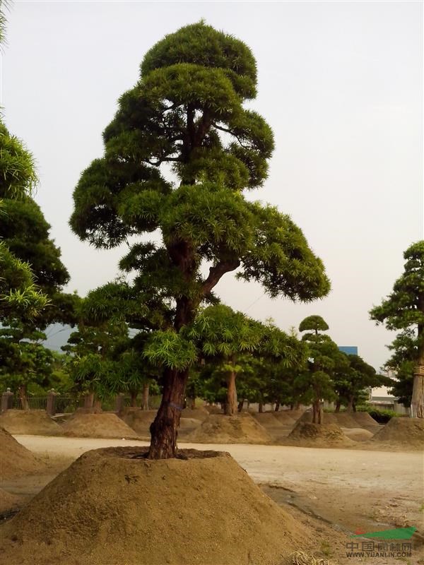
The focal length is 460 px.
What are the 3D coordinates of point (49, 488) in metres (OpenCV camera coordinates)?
(-1.74, 2.20, 4.93)

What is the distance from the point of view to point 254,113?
632 centimetres

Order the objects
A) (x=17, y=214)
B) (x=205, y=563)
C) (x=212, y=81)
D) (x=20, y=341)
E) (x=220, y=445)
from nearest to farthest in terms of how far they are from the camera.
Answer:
(x=205, y=563) → (x=212, y=81) → (x=17, y=214) → (x=220, y=445) → (x=20, y=341)

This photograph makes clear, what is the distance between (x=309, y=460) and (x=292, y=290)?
7.36m

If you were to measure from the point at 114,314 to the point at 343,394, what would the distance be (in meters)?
24.1

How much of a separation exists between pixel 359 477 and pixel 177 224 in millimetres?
7166

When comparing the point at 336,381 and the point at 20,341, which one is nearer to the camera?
the point at 20,341

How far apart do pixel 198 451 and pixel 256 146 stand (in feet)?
13.6

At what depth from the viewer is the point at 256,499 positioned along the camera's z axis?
4773 millimetres

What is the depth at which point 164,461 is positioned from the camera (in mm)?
4719

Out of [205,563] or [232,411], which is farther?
[232,411]

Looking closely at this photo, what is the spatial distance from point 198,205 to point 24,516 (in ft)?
11.6

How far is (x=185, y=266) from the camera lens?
576 centimetres

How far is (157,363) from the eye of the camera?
4703 millimetres

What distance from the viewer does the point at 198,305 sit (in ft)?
18.3

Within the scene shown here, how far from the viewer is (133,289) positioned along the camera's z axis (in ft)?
17.6

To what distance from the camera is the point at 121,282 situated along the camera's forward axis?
5492mm

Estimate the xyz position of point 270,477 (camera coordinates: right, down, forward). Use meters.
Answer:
(1.13, 3.76, 8.95)

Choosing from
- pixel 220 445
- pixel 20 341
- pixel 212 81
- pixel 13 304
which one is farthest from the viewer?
pixel 20 341

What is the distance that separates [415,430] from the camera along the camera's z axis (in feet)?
50.6

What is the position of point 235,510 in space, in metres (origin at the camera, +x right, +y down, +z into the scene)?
(0.23, 2.22, 4.50)

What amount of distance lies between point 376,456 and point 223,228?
10806mm

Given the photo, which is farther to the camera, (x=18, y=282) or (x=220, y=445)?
(x=220, y=445)
